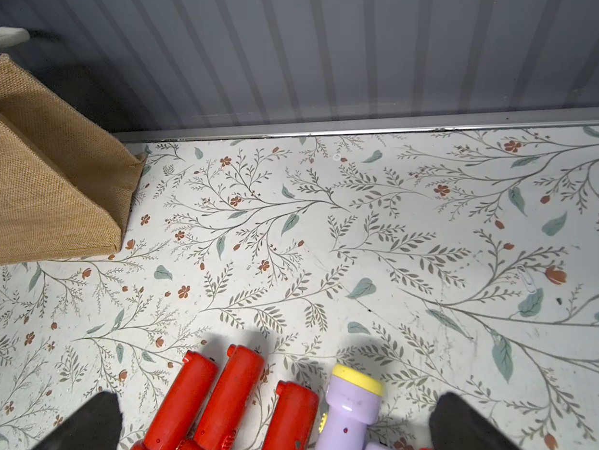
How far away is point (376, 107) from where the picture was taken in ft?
1.481

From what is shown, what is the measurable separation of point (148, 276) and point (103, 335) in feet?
0.278

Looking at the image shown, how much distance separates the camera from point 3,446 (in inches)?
13.90

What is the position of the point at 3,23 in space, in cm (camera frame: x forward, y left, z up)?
(46.8, 45.3, 28.6)

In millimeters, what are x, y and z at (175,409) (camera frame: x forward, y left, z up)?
(301, 119, -164)

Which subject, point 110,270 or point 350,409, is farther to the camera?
point 110,270

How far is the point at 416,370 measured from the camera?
303mm

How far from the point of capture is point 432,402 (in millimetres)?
289

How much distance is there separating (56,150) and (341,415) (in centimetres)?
45.0

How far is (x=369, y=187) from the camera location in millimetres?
409

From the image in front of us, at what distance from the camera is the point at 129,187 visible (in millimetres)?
500

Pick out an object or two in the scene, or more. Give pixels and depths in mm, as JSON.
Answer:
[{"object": "flashlights", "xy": [182, 418], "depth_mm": 300}, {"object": "table", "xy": [431, 243], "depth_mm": 357}, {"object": "tote bag", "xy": [31, 178], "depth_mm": 372}]

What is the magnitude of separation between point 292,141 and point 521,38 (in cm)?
27.9

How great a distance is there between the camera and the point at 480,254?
34.0cm

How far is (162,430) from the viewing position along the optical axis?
0.292 meters

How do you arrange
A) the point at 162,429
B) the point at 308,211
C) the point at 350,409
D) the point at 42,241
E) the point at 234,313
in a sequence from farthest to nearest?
1. the point at 42,241
2. the point at 308,211
3. the point at 234,313
4. the point at 162,429
5. the point at 350,409

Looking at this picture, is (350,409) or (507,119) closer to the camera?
(350,409)

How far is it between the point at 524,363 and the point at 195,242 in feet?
1.228
